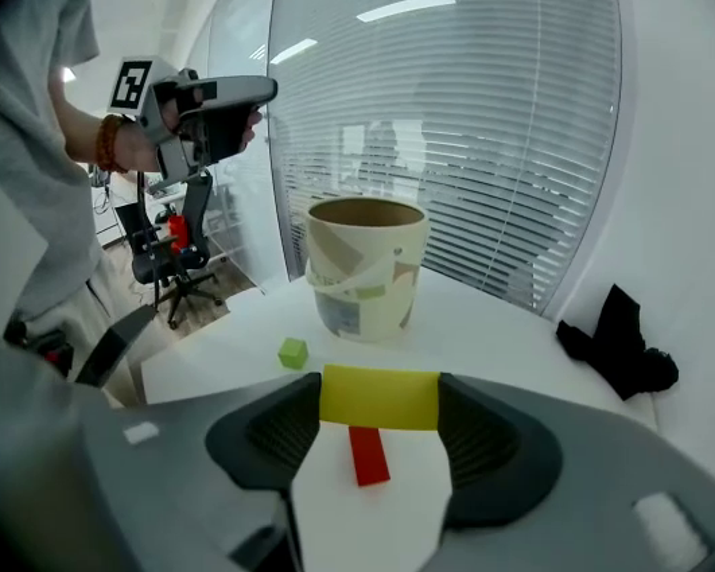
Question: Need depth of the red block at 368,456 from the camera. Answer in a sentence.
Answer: I'd say 16.6 cm.

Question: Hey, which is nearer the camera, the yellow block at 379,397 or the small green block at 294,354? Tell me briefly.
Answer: The yellow block.

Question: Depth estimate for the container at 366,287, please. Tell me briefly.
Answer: Somewhere near 25.1 cm.

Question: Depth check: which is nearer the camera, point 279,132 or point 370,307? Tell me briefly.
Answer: Looks like point 370,307.

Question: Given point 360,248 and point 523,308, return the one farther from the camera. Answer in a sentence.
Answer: Point 523,308 is the farther one.

